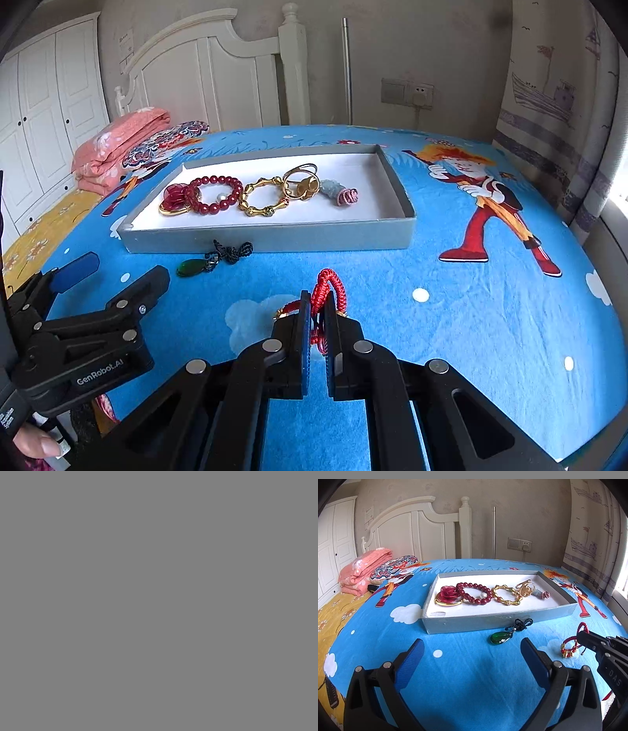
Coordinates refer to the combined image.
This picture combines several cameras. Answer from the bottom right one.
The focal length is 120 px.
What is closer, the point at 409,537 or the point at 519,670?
the point at 519,670

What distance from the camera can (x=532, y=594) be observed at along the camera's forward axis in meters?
0.254

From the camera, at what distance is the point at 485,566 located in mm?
431

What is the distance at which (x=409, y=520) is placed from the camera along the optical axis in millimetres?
727

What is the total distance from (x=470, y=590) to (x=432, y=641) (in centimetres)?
15.0

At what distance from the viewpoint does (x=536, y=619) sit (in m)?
0.180

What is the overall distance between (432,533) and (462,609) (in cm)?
85.8

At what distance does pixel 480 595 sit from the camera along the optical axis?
0.828 feet

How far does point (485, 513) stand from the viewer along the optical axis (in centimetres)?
65.4

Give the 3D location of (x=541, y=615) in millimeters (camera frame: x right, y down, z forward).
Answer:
(116, 14, 175)

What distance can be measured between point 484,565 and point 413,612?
32.9 centimetres

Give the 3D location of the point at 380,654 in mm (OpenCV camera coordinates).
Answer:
(-141, 73, 131)

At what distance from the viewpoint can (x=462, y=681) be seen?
0.115 m

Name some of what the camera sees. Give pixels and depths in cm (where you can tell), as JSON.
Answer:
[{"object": "gold bamboo-shaped bangle", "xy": [507, 594]}, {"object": "dark red bead bracelet", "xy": [475, 593]}, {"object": "blue cartoon sheet", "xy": [465, 669], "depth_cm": 12.7}, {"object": "green pendant", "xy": [499, 639], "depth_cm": 15.7}, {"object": "shallow grey box", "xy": [492, 621], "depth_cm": 16.4}, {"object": "gold ornament", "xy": [525, 589], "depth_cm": 25.1}]

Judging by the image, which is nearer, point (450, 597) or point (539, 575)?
point (450, 597)

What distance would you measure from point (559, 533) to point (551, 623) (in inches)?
33.29

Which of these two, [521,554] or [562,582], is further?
[521,554]

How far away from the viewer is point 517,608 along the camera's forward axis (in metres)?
0.217
